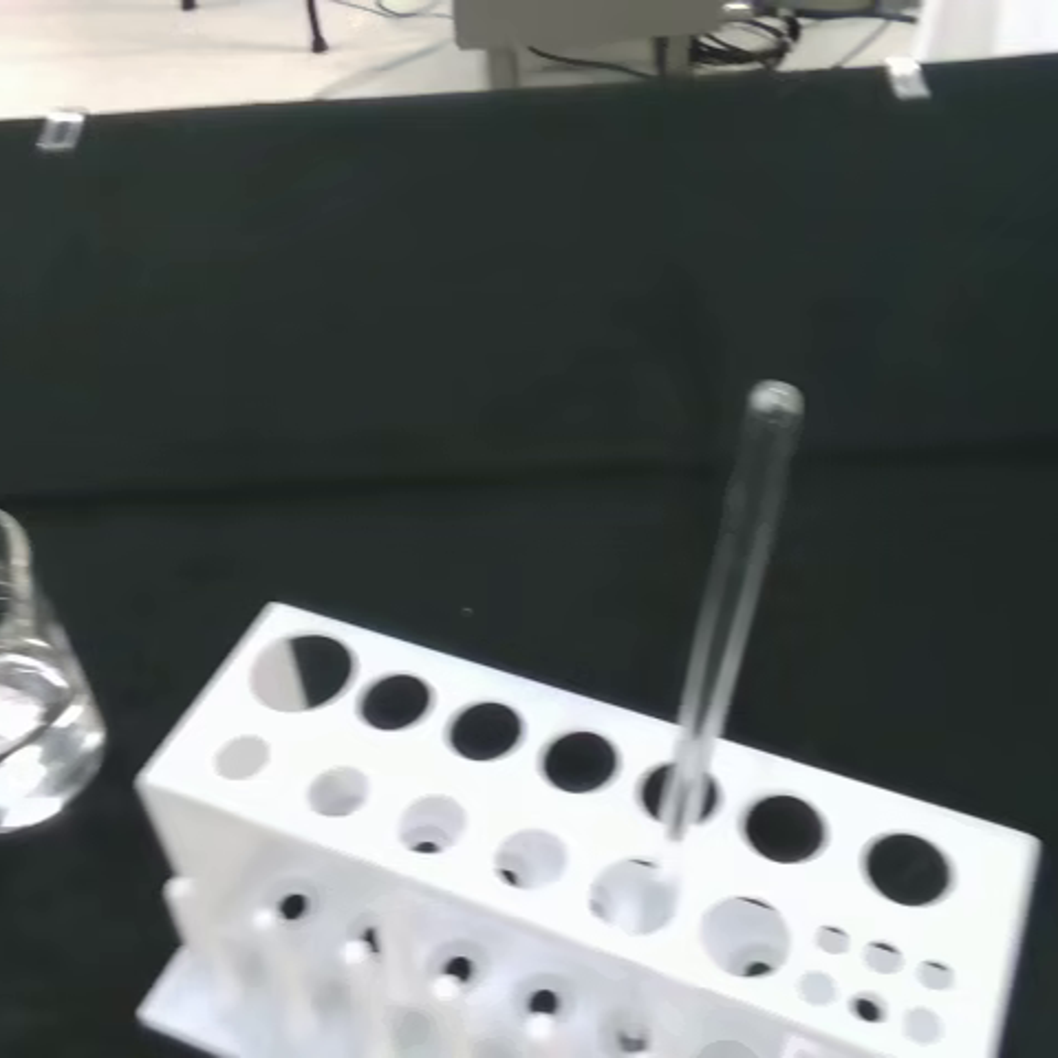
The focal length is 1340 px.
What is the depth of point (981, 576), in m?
0.52
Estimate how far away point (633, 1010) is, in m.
0.40
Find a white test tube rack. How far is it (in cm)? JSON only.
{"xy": [397, 887], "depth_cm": 35.1}
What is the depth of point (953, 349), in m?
0.62
